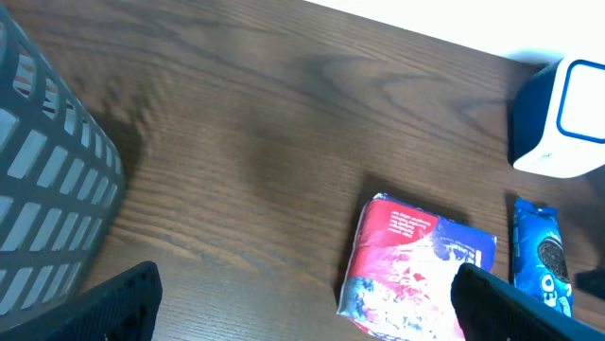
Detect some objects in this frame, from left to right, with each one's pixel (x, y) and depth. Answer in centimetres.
1. gray plastic basket: [62, 180], 20.8 cm
2. pink and white packet: [404, 263], 27.6 cm

